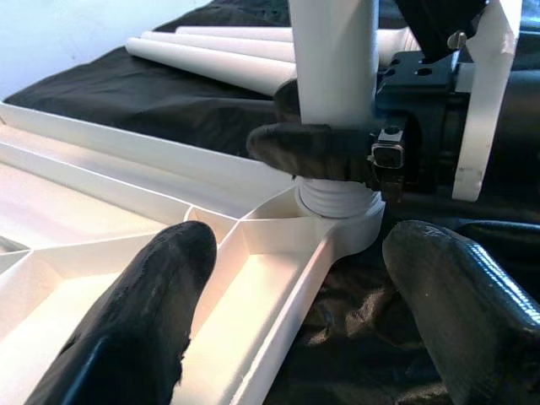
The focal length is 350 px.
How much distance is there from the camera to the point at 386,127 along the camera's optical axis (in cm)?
13.2

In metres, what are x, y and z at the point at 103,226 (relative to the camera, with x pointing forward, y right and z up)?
(0.225, -0.112, -0.016)

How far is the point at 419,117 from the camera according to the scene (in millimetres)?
129

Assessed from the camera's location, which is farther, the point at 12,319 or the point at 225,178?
the point at 225,178

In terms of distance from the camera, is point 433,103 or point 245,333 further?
point 245,333

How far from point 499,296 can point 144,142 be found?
255 mm

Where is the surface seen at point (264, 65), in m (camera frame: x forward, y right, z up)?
(0.324, -0.010, 0.128)

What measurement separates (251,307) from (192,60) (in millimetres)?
325

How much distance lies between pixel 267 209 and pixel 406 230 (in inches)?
4.33

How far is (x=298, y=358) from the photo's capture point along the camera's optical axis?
15.4 centimetres

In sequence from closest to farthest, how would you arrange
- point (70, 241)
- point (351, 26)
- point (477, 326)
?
point (477, 326), point (351, 26), point (70, 241)

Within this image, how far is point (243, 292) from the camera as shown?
0.578ft

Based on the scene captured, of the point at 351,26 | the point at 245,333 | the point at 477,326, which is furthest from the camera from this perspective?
the point at 245,333

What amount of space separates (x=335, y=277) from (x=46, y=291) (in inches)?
6.43

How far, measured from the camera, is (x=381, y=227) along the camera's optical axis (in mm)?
199

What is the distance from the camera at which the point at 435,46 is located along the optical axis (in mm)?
116

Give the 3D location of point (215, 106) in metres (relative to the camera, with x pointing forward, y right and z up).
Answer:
(0.309, -0.053, 0.085)

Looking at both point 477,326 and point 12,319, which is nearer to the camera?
point 477,326

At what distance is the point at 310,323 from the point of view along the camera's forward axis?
6.40 inches

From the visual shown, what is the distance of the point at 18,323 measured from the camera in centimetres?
18.1

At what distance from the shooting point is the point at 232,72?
1.174ft

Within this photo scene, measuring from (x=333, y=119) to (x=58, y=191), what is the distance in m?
0.23

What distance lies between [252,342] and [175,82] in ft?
1.07
